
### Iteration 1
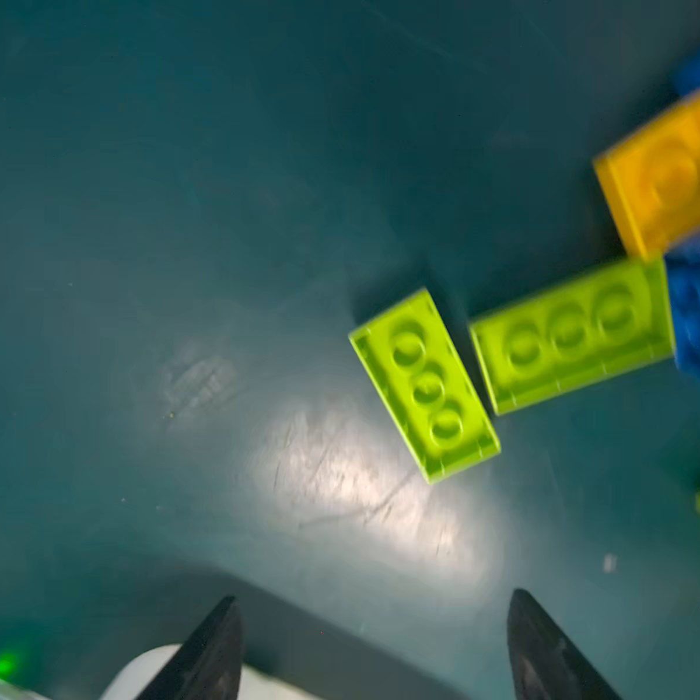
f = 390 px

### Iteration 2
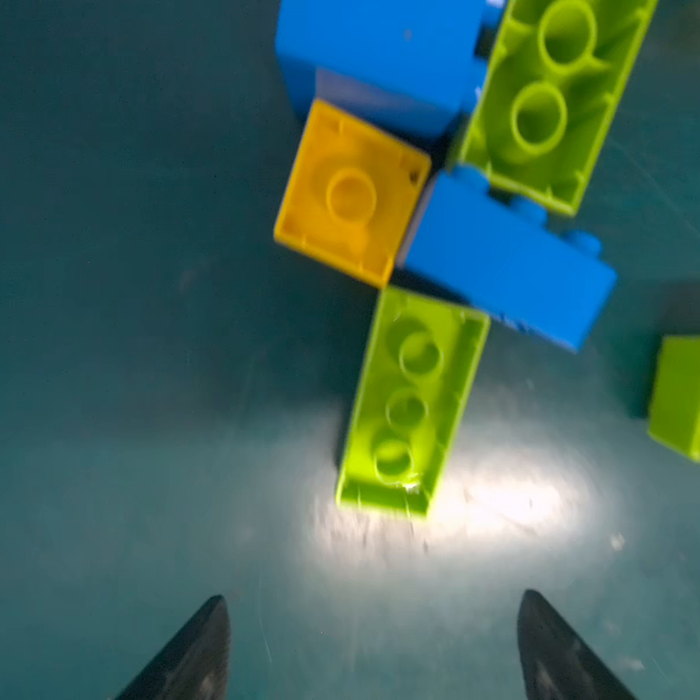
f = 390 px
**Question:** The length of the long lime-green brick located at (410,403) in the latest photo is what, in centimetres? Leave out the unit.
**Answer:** 6.3

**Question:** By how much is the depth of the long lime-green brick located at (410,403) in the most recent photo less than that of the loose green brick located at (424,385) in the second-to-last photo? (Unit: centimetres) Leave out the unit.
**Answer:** 3.0

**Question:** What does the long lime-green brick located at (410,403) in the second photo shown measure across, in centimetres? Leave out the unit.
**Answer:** 3.2

